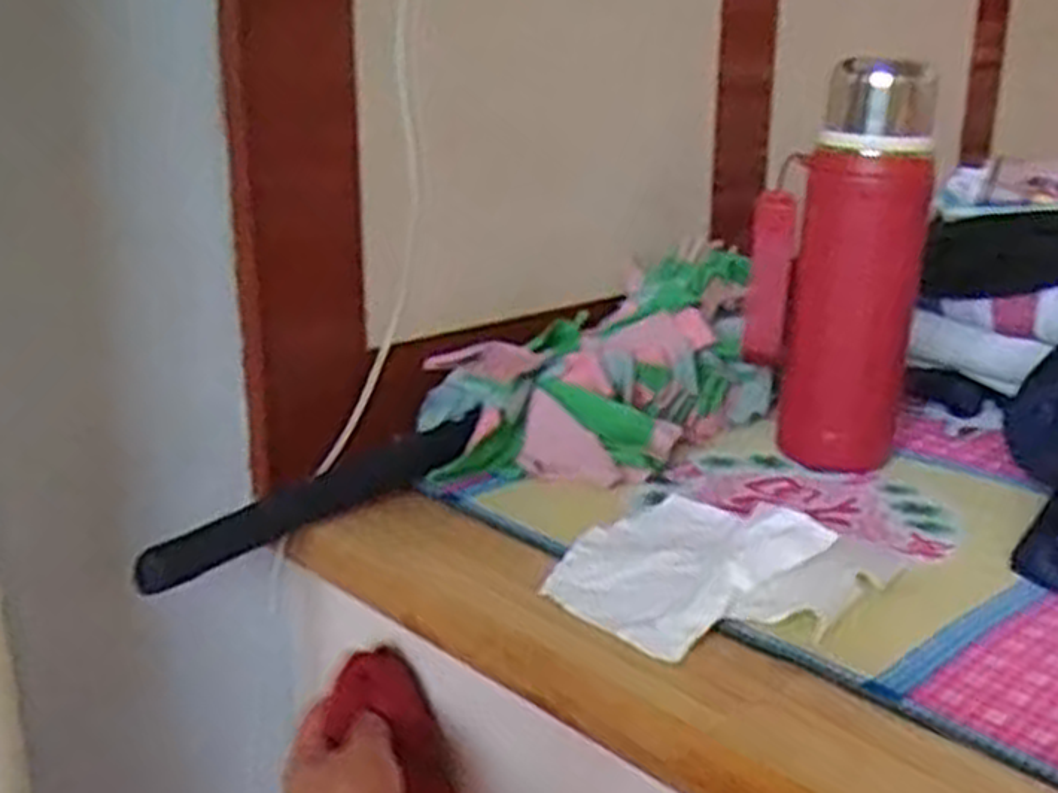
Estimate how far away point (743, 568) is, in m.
0.553
